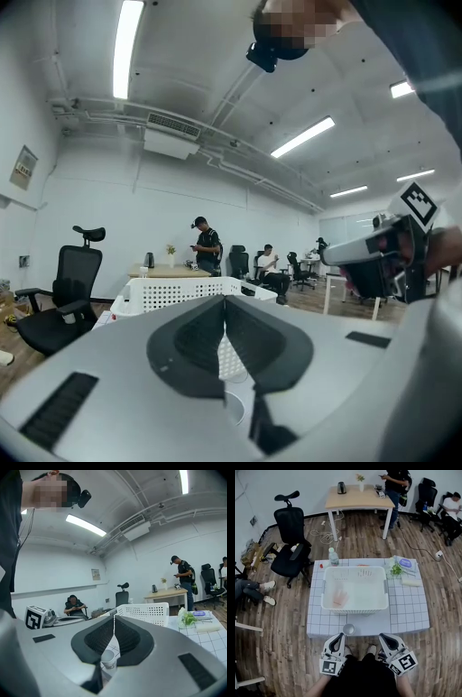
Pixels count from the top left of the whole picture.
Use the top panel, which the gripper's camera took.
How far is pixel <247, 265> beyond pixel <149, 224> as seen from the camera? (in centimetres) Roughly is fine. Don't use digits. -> seventy-seven centimetres
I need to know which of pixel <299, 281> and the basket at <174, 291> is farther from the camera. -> pixel <299, 281>
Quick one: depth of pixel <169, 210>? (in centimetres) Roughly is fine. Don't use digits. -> two hundred thirty-nine centimetres
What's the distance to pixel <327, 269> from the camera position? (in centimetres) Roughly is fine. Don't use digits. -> four hundred centimetres
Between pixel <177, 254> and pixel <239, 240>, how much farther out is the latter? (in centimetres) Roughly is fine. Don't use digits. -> seventy-nine centimetres
